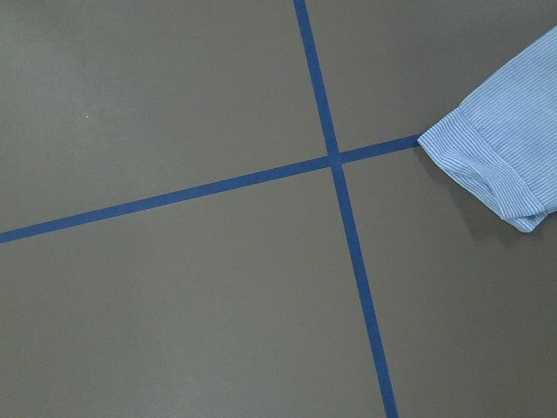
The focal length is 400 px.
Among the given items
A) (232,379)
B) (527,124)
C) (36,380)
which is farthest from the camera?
(36,380)

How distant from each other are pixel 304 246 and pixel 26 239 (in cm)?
26.6

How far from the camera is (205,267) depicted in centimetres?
36.5

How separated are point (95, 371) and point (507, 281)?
37.3 cm

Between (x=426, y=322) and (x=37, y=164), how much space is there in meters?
0.38

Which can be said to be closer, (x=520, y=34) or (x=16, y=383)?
(x=520, y=34)

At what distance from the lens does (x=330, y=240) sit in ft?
1.15

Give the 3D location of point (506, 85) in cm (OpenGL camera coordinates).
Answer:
(18.7, 10.3, -33.1)

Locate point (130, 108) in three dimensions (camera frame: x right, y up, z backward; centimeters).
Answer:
(-13.7, 9.6, -37.6)

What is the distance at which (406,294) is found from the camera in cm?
34.2

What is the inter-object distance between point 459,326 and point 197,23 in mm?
350

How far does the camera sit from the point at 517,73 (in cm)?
33.1

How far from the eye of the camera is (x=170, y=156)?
0.37m

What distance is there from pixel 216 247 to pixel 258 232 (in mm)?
41

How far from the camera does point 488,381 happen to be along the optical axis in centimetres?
33.3

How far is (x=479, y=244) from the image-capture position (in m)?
0.34

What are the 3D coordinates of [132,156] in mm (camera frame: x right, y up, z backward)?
(-135, 51, -375)

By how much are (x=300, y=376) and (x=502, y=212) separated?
214 mm

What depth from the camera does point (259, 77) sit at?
0.36 m

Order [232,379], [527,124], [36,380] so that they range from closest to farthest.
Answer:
[527,124]
[232,379]
[36,380]

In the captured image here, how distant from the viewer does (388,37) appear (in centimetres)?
34.7

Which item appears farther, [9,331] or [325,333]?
[9,331]

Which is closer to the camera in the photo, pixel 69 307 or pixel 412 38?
pixel 412 38
